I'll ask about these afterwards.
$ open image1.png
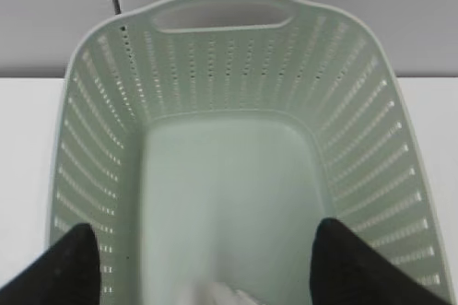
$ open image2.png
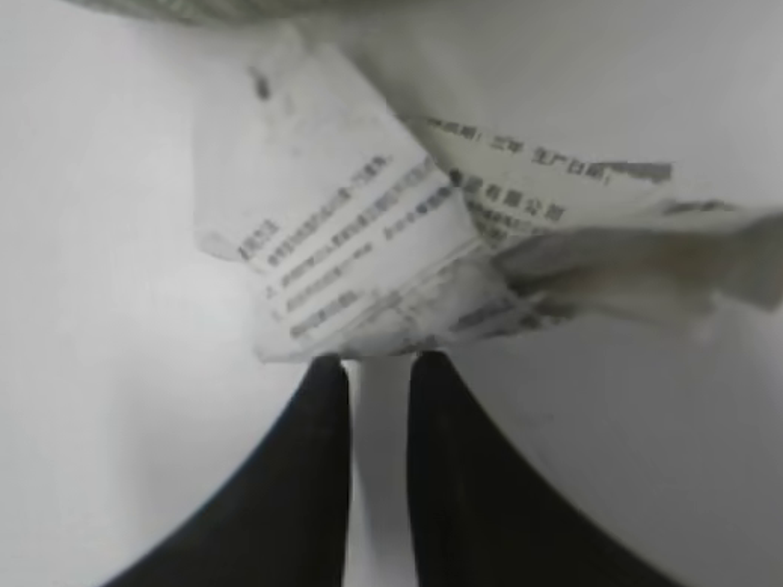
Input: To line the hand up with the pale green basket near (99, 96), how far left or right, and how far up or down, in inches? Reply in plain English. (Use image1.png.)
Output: I'd say 2.0 inches left and 0.4 inches up.
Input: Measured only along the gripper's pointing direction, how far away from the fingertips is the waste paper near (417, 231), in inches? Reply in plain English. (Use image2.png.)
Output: 0.3 inches in the pointing direction.
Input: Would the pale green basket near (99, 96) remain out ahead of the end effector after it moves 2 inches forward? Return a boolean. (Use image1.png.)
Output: True
